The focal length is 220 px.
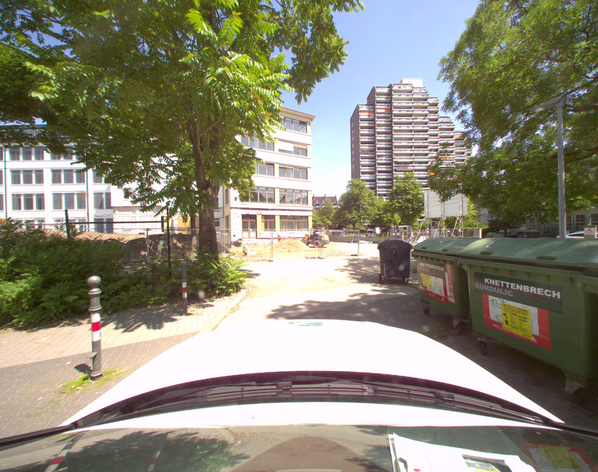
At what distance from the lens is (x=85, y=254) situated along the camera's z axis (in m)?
4.82

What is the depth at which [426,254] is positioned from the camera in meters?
3.94

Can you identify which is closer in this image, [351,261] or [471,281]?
[471,281]

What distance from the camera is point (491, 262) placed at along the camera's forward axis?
2558 millimetres

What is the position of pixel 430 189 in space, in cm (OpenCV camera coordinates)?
(616, -215, 1080)

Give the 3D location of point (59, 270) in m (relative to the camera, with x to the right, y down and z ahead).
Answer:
(-4.74, 0.68, 4.36)

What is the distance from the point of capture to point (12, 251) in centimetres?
441

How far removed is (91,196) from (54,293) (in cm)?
4514

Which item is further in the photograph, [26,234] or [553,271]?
[26,234]

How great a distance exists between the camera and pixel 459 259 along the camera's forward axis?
9.64ft

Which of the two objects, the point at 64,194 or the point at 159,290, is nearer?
the point at 159,290

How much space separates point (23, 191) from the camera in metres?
36.7

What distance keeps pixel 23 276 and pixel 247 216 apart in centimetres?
3484

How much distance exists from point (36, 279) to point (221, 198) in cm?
3431

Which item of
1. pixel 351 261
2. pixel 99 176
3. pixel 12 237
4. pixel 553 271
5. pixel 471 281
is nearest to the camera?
pixel 553 271

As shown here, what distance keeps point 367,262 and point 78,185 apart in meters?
47.8

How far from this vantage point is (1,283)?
421 cm

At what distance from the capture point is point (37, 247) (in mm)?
4428

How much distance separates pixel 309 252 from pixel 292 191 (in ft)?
63.5

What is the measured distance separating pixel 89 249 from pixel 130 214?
116 ft

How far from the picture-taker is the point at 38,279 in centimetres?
398

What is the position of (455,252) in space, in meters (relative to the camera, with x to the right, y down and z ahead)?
(2.05, 0.24, 3.00)

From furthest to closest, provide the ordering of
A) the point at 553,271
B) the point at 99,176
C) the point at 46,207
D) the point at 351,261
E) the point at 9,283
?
the point at 46,207 > the point at 351,261 > the point at 99,176 > the point at 9,283 > the point at 553,271
